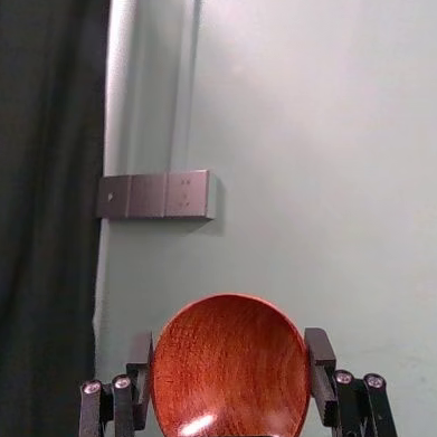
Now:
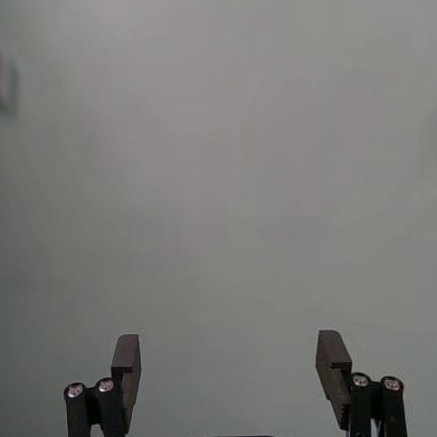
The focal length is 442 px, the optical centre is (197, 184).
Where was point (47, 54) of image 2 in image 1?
[253, 169]
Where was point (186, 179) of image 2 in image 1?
[427, 303]
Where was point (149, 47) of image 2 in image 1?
[365, 154]
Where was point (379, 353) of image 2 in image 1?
out of view
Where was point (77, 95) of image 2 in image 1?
[287, 209]
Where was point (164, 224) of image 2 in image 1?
[404, 357]
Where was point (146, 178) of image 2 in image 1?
[375, 301]
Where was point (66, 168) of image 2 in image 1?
[279, 288]
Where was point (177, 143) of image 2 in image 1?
[410, 260]
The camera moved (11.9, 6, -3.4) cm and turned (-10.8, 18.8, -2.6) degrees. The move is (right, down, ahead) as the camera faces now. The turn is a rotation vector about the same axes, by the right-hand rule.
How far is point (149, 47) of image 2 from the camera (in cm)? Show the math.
In image 1: (365, 154)
Lens distortion: small
With the camera's turn undone = (365, 154) rotated by (10.8, -18.8, 2.6) degrees = (218, 77)
Parallax in x = 218 − 149 = 69 px
Pixels from centre = 218 − 197 = 21 px
Depth = (focal length × move right − pixels from centre × move ahead) / parallax = (442 × 11.9 − 21 × (-3.4)) / 69 = (5259.8 − (-71.4)) / 69 = 5331.2 / 69 = 77.3 cm
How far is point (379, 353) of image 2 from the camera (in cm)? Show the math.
In image 1: out of view, so can't triangulate
Depth by eye ≈ 68.1 cm
